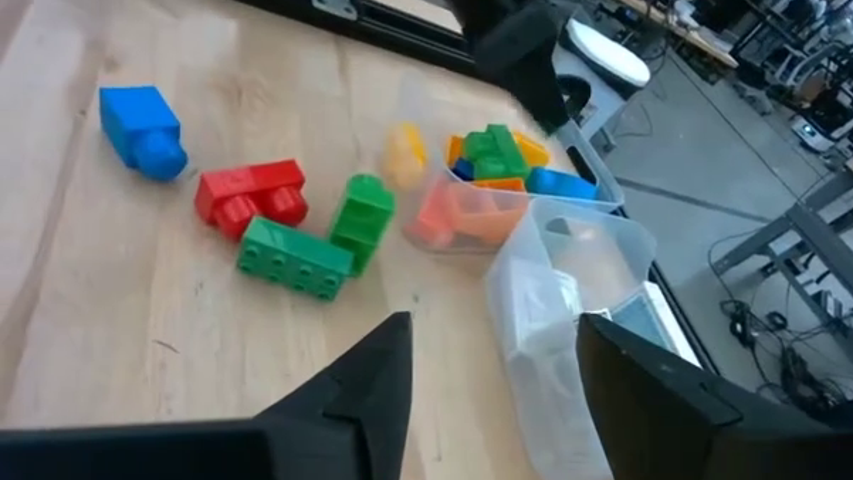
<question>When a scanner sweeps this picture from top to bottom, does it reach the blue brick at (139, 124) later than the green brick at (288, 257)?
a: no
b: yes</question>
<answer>a: no</answer>
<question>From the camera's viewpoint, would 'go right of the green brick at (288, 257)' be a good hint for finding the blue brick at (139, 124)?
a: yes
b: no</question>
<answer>b: no</answer>
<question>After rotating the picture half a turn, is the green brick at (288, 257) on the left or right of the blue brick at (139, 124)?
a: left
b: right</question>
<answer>a: left</answer>
